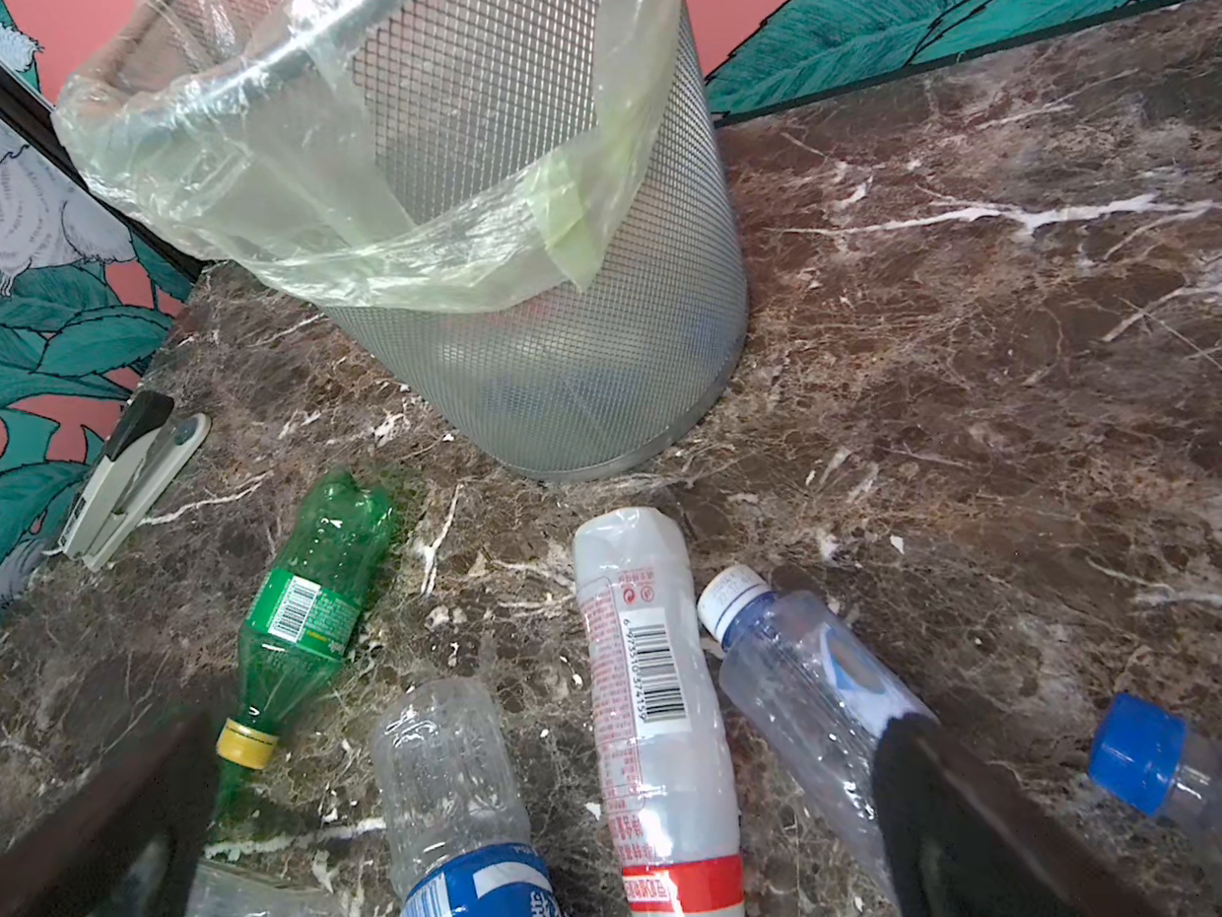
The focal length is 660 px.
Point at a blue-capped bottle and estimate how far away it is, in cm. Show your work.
Position in the image: (472, 885)
Endpoints: (386, 829), (524, 806)
Apparent size = √((524 − 386)² + (829 − 806)²) = 140 px
True size ≈ 6.0 cm
Distance from the camera = focal length × true size ÷ apparent size = 660 × 6.0 ÷ 140 = 28.3 cm
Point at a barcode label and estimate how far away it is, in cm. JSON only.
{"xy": [643, 627], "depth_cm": 28.4}
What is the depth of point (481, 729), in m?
0.314
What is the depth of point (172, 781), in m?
0.082
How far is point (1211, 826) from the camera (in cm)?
19.2
